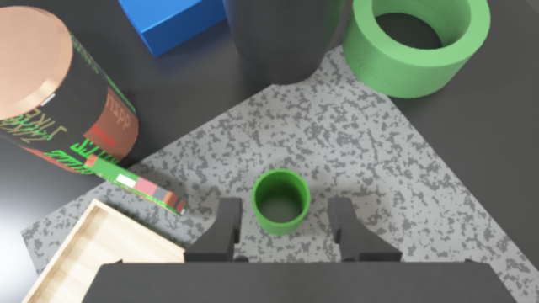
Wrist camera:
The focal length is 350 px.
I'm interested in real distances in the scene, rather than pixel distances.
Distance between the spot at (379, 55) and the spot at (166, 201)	186mm
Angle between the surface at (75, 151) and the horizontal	90 degrees
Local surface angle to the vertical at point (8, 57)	90 degrees
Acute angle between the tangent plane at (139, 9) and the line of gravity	90 degrees
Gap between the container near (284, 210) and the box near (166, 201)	52mm
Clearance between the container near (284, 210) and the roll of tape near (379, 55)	114mm
